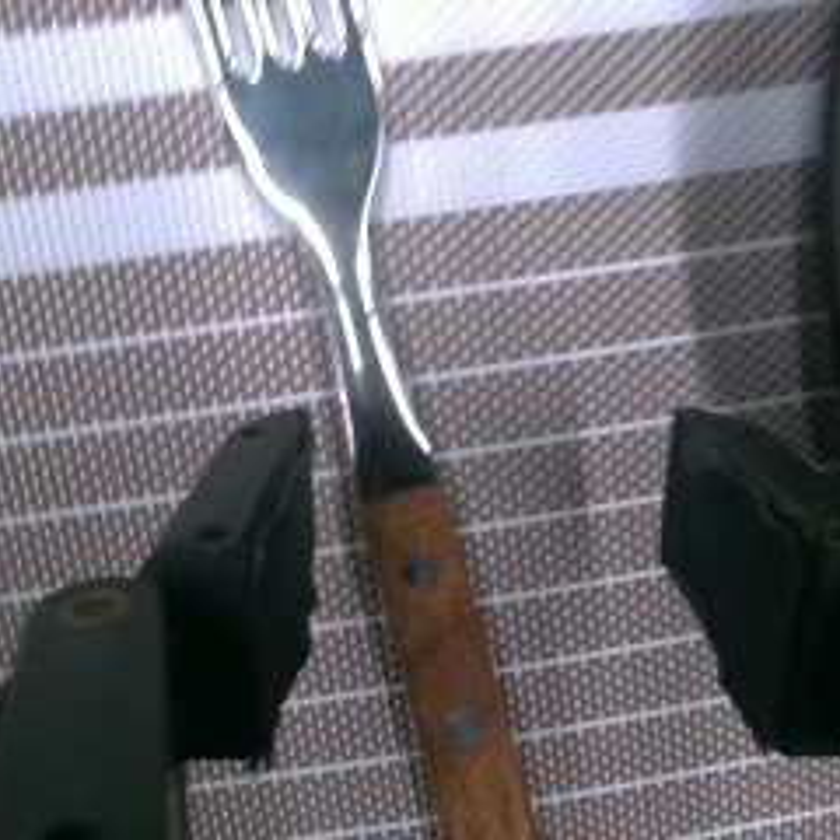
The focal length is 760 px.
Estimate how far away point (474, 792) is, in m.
0.126
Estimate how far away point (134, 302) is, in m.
0.118
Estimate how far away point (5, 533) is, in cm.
12.4
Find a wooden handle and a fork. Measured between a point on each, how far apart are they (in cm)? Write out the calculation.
Wooden handle: pixel (470, 764), depth ≈ 12.5 cm
Fork: pixel (292, 61), depth ≈ 11.2 cm
Difference across the image ≈ 11.3 cm
Depth difference = 12.5 - 11.2 = 1.3 cm
Total distance = sqrt(difference across the image^2 + depth difference^2) = sqrt(11.3^2 + 1.3^2) = 11.4 cm
